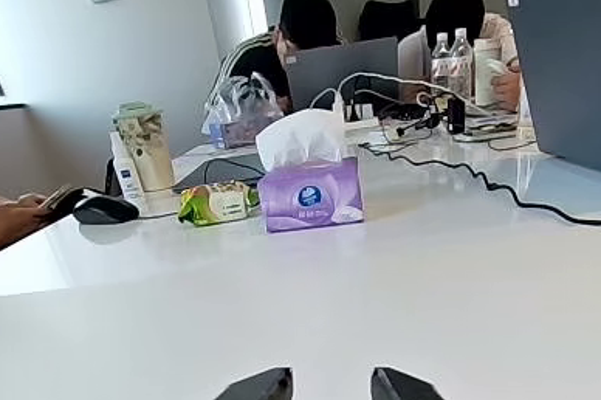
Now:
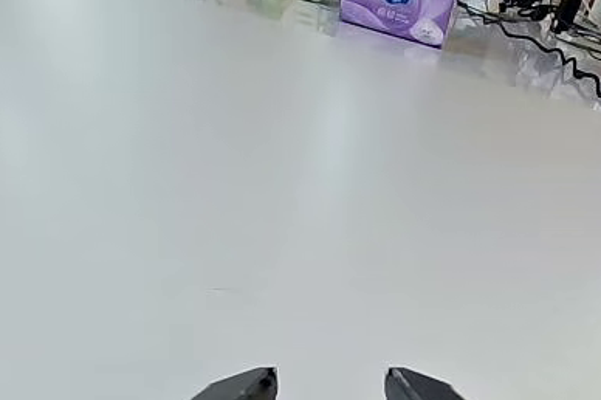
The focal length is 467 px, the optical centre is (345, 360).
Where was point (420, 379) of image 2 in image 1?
on the gripper
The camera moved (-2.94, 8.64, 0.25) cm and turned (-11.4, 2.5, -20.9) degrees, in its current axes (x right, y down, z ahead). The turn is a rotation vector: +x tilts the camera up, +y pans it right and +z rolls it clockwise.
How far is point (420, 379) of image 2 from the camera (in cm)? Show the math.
Match in image 1: it moves with the camera, so can't triangulate
Depth ≈ 8.7 cm
